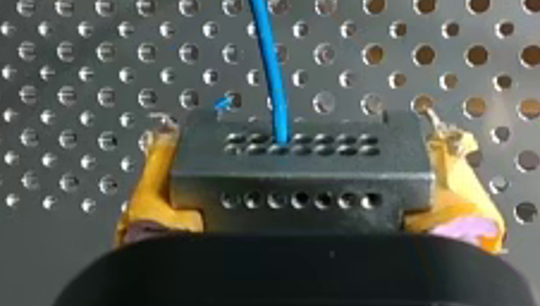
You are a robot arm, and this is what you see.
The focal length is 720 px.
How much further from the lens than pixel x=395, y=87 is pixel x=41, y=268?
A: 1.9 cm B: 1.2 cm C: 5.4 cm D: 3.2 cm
C
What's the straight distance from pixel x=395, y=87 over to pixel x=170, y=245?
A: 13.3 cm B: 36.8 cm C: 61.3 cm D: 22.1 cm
D
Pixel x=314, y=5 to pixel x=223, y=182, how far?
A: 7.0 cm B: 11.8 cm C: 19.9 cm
C
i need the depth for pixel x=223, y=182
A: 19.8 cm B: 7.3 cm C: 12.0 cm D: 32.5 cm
C
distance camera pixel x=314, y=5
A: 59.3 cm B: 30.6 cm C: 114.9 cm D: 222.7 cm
B
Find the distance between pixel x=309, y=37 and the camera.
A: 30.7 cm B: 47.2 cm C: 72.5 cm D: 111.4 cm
A
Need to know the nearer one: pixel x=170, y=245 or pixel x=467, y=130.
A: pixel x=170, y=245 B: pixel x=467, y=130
A
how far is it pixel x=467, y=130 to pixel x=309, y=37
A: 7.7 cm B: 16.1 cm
A
